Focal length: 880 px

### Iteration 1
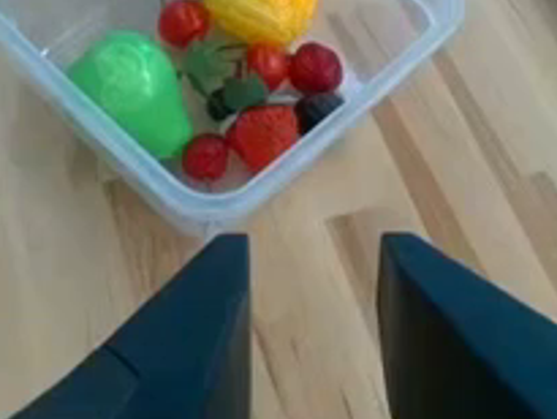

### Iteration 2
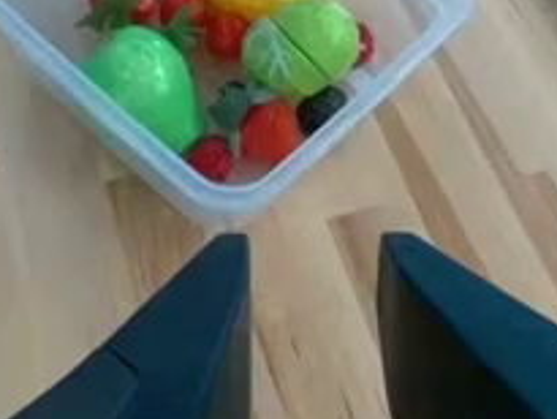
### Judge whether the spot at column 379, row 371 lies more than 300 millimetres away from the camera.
yes

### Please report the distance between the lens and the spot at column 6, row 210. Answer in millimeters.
about 383 millimetres

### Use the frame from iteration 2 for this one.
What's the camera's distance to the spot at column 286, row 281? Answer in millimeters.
about 390 millimetres

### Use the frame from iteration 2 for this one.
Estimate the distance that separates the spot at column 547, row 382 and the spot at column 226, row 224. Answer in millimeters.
about 329 millimetres

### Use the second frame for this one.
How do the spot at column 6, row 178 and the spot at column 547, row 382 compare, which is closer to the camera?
the spot at column 547, row 382

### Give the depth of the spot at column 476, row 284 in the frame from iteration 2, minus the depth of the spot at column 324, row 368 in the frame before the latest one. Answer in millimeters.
-284 millimetres

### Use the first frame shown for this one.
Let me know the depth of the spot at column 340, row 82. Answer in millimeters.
about 439 millimetres

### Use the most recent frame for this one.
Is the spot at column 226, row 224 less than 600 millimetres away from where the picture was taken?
yes

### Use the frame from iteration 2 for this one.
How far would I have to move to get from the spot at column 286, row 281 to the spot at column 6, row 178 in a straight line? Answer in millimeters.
about 133 millimetres

